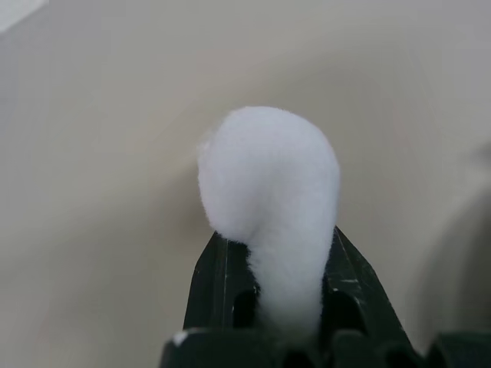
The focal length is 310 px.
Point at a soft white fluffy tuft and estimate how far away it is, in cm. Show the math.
Position in the image: (268, 178)
Endpoints: (208, 218), (332, 231)
Size in pixels = √((332 - 208)² + (231 - 218)²) = 125 px
Real size ≈ 2.8 cm
Depth = focal length × real size / size in pixels = 310 × 2.8 / 125 = 6.9 cm
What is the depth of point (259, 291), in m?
0.06
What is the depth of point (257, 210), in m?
0.07
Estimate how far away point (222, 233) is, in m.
0.07
